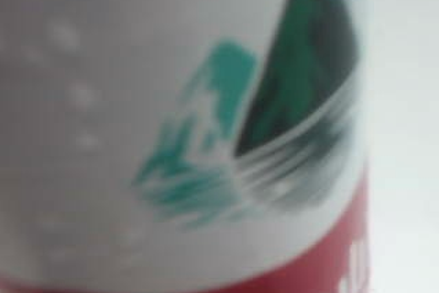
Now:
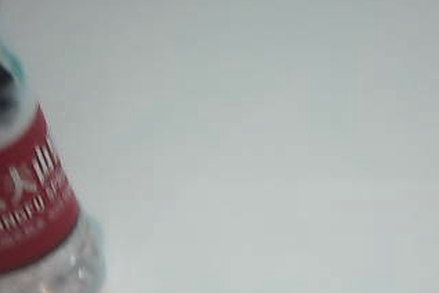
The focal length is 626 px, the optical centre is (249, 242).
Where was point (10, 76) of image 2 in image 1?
moved
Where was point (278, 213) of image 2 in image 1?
out of view
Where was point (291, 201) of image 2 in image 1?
out of view
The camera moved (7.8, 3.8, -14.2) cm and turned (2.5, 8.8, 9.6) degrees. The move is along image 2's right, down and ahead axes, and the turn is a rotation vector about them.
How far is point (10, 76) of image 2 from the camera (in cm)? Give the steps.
Match in image 1: it moved, so can't triangulate
Depth by eye ≈ 18.7 cm
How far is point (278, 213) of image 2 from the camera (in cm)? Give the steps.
Match in image 1: out of view, so can't triangulate
Depth by eye ≈ 29.9 cm
